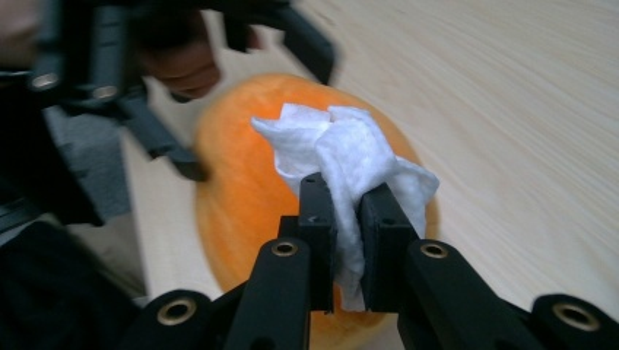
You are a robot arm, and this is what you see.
Q: i need the depth for the point at 300,148
I need it in metres.
A: 0.105
Q: For this image, is the camera closer to the point at 136,194 or not, when compared with the point at 537,315? (yes/no)
A: No
Q: Guess how far the point at 45,94 is from the lens. I need it in metres.
A: 0.123
Q: So how far is the point at 416,279 from the point at 136,194 (metres)?
A: 0.255
Q: Give me the depth of the point at 495,223. I need it in metres.
A: 0.208
Q: Which is at a greater distance from the camera, the point at 446,110 or the point at 416,279?
A: point at 446,110
